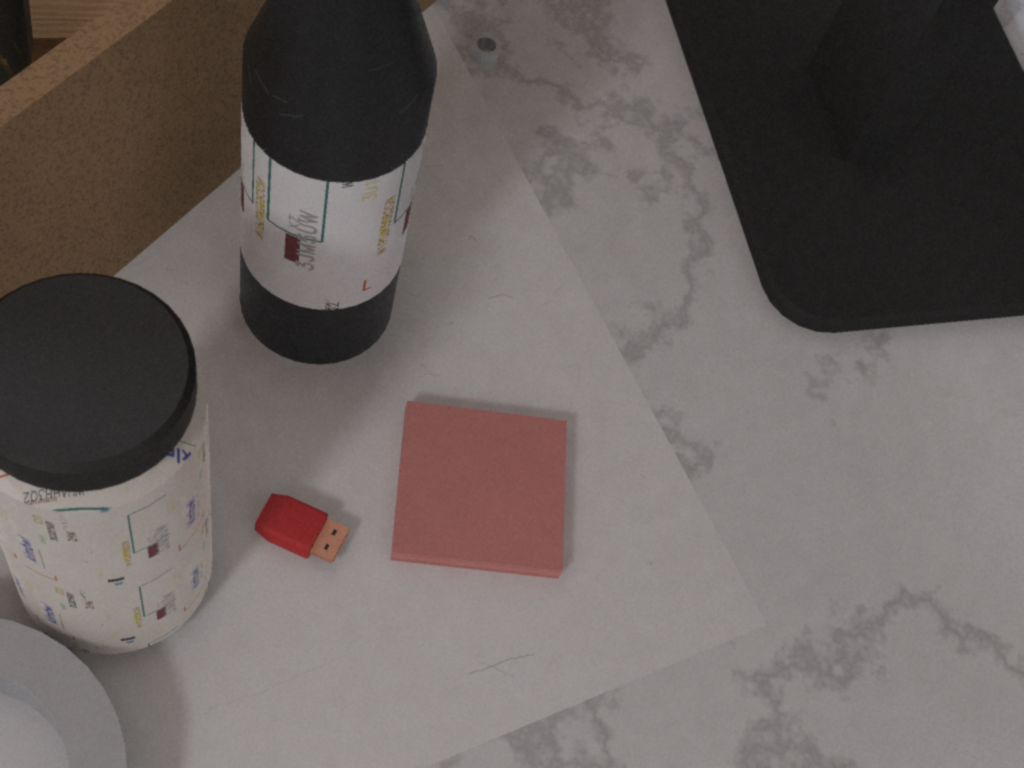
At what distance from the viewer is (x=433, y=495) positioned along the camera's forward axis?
49.9 cm

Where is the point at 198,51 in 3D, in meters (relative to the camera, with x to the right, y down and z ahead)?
(-0.110, -0.117, 0.478)

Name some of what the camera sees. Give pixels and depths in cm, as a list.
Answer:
- tile (481,491): 50.3 cm
- jar (102,462): 33.9 cm

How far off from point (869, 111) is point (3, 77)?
35.1cm

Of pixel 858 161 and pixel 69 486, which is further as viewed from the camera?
pixel 858 161

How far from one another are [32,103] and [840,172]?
0.35 metres

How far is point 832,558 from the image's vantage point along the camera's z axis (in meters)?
0.53

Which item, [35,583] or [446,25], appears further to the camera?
[446,25]

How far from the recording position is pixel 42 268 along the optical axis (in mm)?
480

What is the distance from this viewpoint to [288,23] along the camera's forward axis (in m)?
0.39

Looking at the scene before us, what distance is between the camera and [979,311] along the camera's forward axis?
586mm

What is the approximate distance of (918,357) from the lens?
1.900 ft

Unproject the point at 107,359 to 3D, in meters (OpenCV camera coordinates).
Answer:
(-0.105, -0.006, 0.352)

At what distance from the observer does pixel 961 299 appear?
58.6 centimetres

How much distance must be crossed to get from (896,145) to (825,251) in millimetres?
67

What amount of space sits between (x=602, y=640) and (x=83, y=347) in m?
0.22

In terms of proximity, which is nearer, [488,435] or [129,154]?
[129,154]

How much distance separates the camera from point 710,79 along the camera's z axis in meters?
0.62
